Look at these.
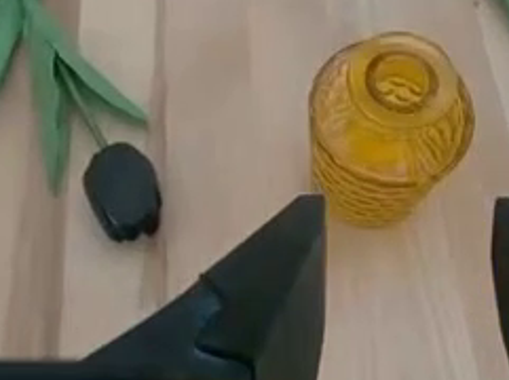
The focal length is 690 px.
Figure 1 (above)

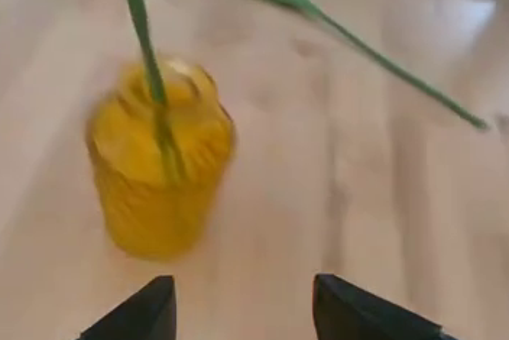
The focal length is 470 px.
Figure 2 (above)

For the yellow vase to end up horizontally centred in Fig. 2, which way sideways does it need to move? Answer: right
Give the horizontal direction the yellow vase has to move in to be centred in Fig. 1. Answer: left
